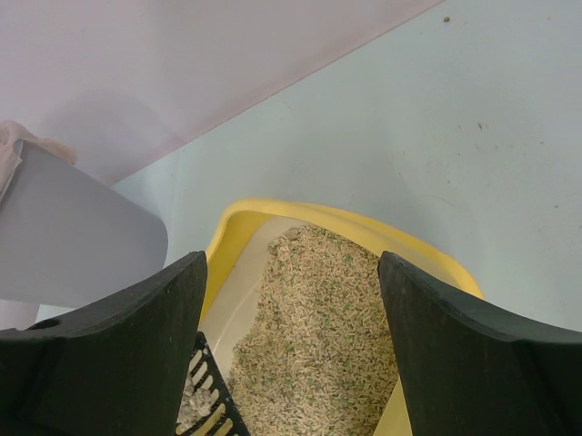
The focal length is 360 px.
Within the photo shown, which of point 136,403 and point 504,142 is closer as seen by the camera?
point 136,403

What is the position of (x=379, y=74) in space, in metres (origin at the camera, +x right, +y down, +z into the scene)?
(0.129, -0.224, 0.538)

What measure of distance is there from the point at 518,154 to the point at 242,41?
0.43 m

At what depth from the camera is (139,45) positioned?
1.838 ft

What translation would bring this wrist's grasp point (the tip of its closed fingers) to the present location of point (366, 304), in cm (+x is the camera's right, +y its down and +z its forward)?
(7.5, 6.9, 21.5)

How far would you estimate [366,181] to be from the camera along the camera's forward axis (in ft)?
1.54

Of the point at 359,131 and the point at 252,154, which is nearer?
the point at 359,131

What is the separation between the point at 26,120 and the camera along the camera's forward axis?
0.68 metres

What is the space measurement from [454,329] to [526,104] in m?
0.42

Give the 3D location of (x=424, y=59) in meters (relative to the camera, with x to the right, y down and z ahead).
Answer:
(0.184, -0.230, 0.503)

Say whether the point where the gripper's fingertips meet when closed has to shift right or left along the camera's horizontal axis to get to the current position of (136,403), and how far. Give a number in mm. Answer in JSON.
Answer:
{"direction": "left", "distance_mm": 37}

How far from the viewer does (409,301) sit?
11.2 centimetres

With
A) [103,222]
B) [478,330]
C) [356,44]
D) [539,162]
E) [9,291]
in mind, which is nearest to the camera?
[478,330]

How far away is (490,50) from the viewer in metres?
0.45

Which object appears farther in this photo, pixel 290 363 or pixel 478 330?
pixel 290 363

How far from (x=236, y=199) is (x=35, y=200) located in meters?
0.28

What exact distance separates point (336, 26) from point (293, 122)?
0.16 m

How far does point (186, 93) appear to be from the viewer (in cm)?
64.6

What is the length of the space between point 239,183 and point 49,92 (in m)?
0.38

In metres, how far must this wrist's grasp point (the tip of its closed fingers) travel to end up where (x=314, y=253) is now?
0.27

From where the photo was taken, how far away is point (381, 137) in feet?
1.59

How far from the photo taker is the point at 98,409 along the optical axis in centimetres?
7.1

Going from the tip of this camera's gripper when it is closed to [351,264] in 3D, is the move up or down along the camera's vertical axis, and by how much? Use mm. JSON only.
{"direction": "down", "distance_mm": 31}

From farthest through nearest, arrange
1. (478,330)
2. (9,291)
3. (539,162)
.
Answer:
(9,291)
(539,162)
(478,330)

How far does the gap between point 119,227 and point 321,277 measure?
35.0 cm

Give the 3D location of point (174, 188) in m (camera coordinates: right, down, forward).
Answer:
(-0.240, -0.064, 0.705)

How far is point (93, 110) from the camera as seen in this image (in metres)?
0.67
